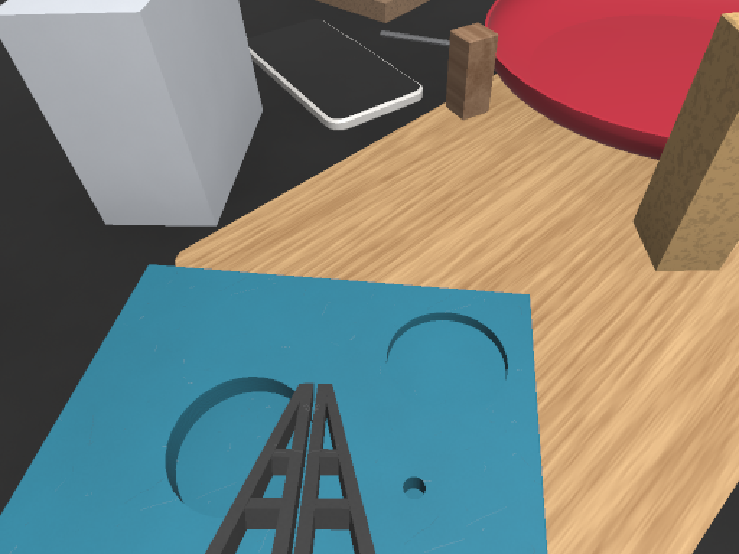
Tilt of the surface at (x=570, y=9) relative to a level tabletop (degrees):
26°
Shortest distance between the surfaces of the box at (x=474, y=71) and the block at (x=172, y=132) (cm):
12.3cm
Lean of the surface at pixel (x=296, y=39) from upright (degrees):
90°
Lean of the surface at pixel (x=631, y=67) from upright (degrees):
90°
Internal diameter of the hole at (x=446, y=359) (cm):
4.4cm
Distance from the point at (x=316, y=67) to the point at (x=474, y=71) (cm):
12.3cm
